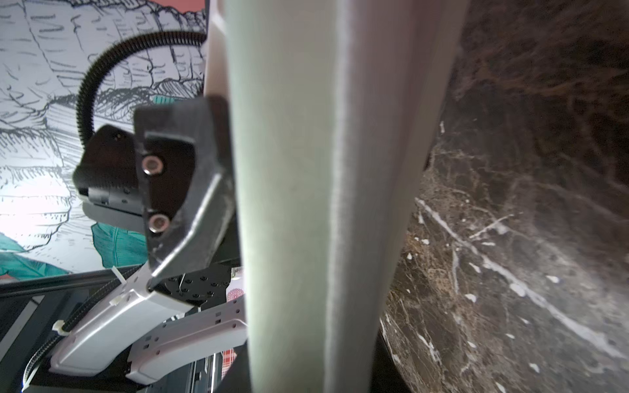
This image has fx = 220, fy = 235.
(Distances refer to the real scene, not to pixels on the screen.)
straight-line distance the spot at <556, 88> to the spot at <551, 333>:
12.4 cm
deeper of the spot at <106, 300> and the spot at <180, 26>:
the spot at <180, 26>
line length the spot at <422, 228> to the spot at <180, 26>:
43.7 cm
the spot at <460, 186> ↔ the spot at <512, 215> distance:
4.0 cm
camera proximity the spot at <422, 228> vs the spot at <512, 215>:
the spot at <512, 215>
